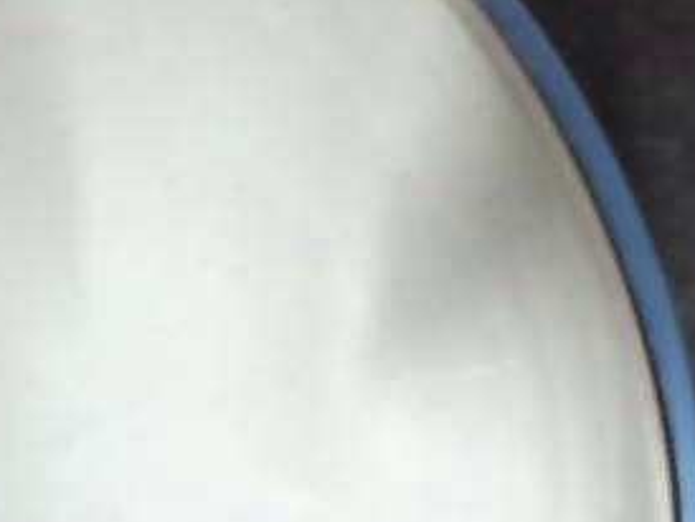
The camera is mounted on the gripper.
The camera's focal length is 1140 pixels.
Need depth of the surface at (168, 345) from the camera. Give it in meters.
I'd estimate 0.180 m.
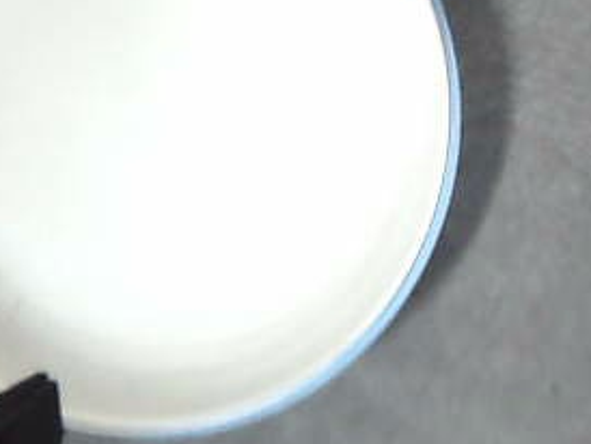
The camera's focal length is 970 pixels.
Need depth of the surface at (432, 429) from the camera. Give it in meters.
I'd estimate 0.313 m.
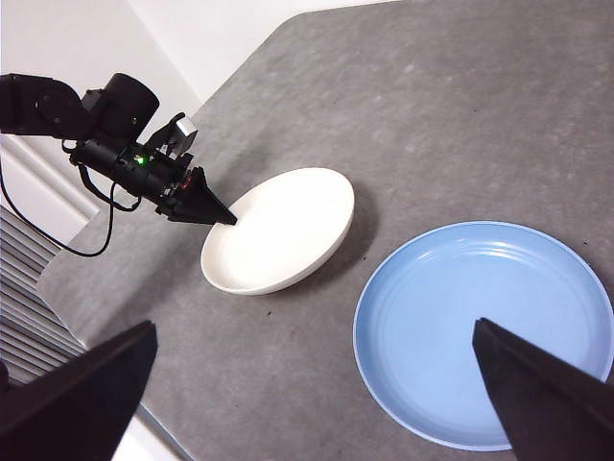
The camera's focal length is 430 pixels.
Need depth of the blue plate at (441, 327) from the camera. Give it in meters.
I'd estimate 0.378 m.
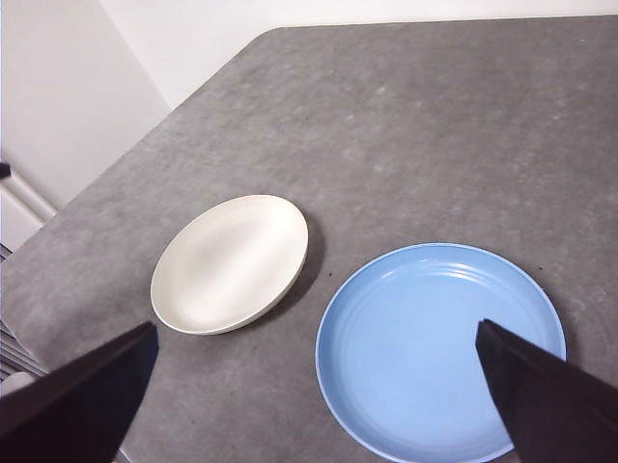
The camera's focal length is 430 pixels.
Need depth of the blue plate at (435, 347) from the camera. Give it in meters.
I'd estimate 0.378 m.
